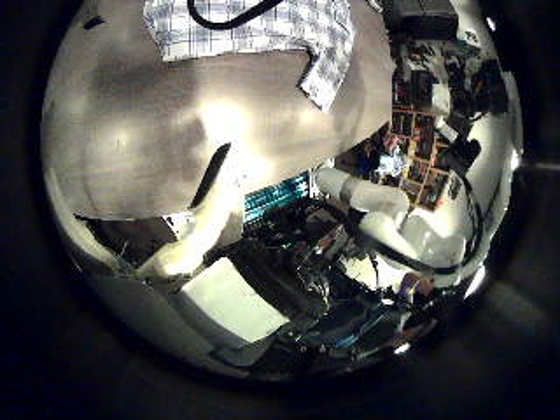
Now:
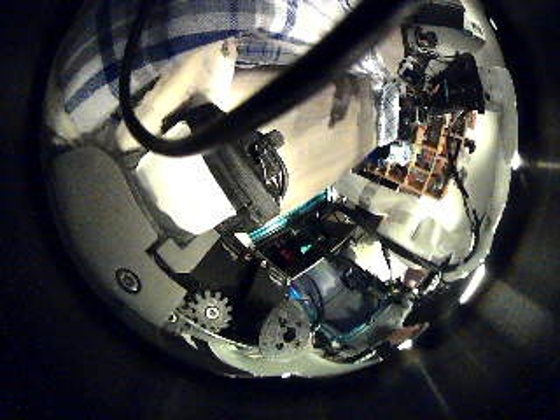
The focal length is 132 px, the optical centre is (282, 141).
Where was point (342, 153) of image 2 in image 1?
[317, 137]
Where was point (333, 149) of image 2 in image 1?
[307, 130]
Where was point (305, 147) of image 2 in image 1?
[276, 120]
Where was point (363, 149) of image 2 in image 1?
[342, 140]
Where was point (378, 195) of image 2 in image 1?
[360, 187]
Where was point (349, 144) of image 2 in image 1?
[325, 130]
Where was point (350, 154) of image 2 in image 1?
[328, 142]
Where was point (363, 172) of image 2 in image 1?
hidden
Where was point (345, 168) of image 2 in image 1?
[323, 155]
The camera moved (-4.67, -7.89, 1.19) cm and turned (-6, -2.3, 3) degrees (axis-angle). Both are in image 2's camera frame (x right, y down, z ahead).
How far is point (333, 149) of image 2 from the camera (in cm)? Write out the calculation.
Same point in image 1: (307, 130)
Lens distortion: small
Without the rotation = (307, 130) rotated by (6, 2.3, -3) degrees = (312, 114)
Disparity in y = 114 - 149 = -35 px
Pixels from centre = 114 - 141 = -27 px
Depth = (focal length * move down - pixels from centre * move ahead) / disparity = (132 * (-7.89) - (-27) * 1.19) / (-35) = (-1041.48 - (-32.13)) / (-35) = -1009.35 / (-35) = 28.8 cm
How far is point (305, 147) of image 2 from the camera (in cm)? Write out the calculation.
Same point in image 1: (276, 120)
Lens distortion: small
Without the rotation = (276, 120) rotated by (6, 2.3, -3) degrees = (280, 106)
Disparity in y = 106 - 147 = -41 px
Pixels from centre = 106 - 141 = -35 px
Depth = (focal length * move down - pixels from centre * move ahead) / disparity = (132 * (-7.89) - (-35) * 1.19) / (-41) = (-1041.48 - (-41.65)) / (-41) = -999.83 / (-41) = 24.4 cm
